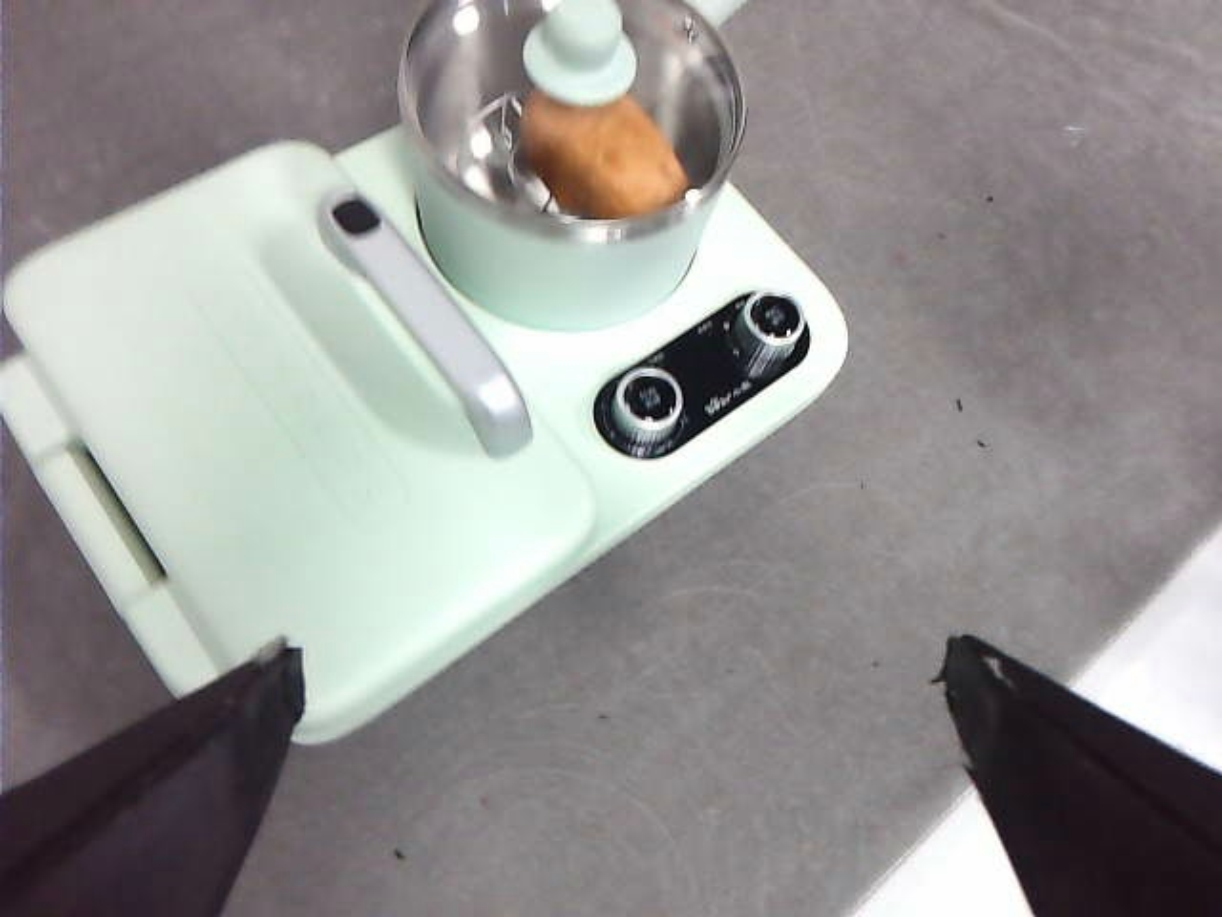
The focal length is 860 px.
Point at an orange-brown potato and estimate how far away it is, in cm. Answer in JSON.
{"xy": [608, 167], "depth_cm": 39.4}
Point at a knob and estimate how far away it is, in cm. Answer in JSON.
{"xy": [770, 323], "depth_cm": 44.8}
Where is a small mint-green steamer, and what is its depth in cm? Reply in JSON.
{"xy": [545, 268], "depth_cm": 39.1}
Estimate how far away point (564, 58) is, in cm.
36.5
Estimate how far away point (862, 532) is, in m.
0.494
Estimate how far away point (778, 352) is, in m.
0.449
